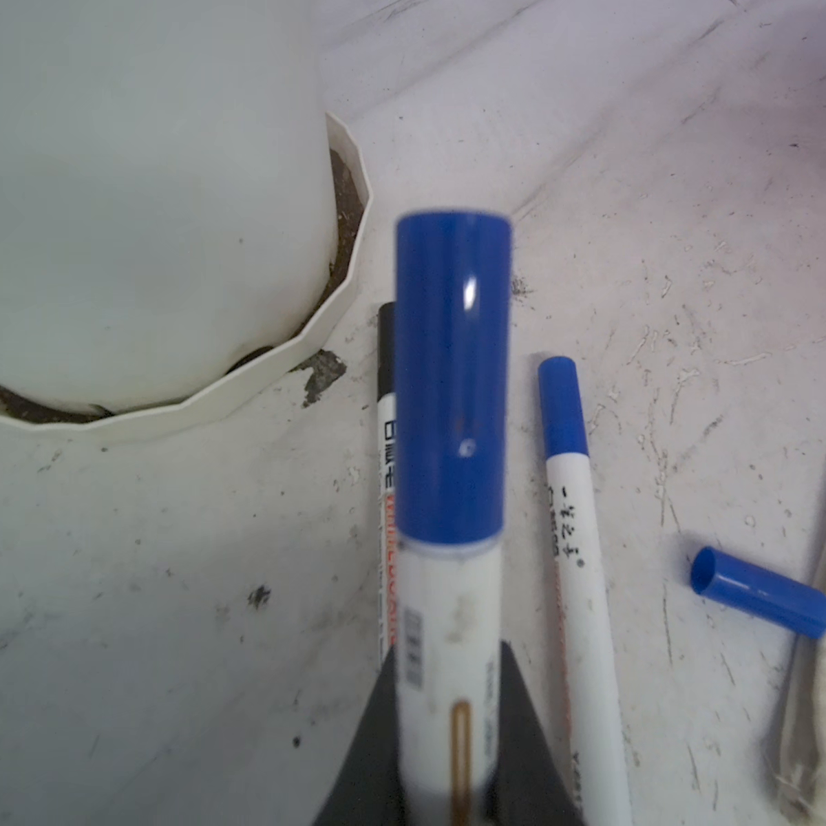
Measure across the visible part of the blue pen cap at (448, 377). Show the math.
Real size ≈ 1.2 cm
Endpoints: (394, 376), (506, 379)
Apparent size = √((506 - 394)² + (379 - 376)²) = 112 px
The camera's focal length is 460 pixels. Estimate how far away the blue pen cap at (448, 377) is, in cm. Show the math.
Depth = focal length × real size / apparent size = 460 × 1.2 / 112 = 4.9 cm
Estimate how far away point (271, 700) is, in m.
0.123
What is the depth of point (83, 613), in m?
0.129
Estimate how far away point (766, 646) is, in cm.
13.7
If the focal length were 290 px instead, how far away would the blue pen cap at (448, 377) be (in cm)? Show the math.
Depth = focal length × real size / apparent size = 290 × 1.2 / 112 = 3.1 cm
